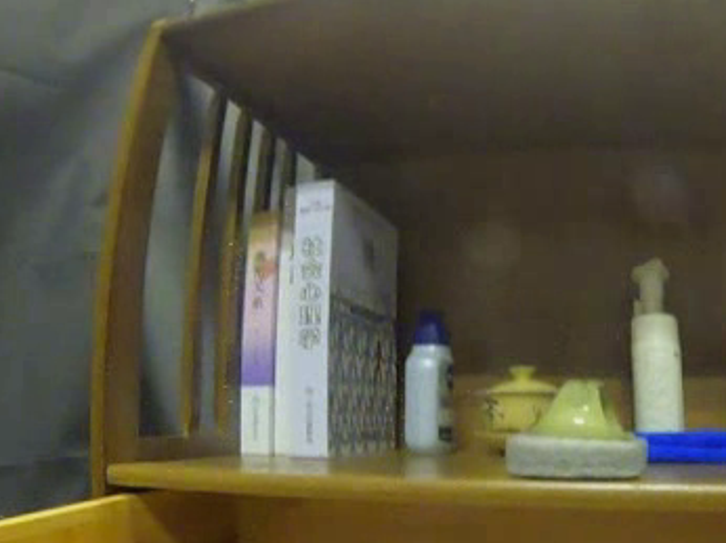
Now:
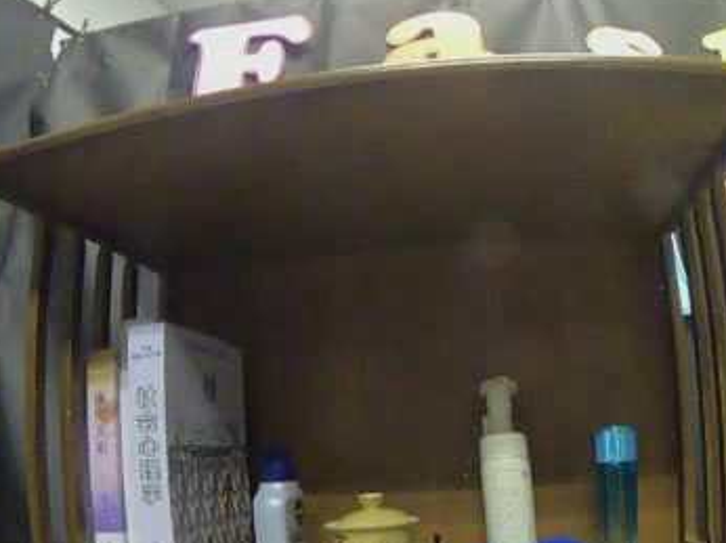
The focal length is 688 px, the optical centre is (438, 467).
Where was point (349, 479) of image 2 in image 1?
[496, 360]
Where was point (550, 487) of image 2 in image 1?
[697, 378]
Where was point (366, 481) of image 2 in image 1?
[514, 359]
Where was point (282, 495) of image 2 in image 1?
[434, 358]
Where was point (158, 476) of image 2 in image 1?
[318, 322]
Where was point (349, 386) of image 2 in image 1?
[502, 274]
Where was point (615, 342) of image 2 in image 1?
out of view
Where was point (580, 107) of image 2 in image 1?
out of view
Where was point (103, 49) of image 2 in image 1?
out of view
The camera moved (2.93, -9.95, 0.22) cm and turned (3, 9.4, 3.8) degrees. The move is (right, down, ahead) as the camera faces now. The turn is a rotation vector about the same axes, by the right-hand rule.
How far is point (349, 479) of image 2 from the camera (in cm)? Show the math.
Same point in image 1: (496, 360)
Lens distortion: too large to triangulate
Depth by eye: about 70.3 cm
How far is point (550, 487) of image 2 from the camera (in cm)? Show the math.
Same point in image 1: (697, 378)
Lens distortion: too large to triangulate
Depth by eye: about 69.2 cm
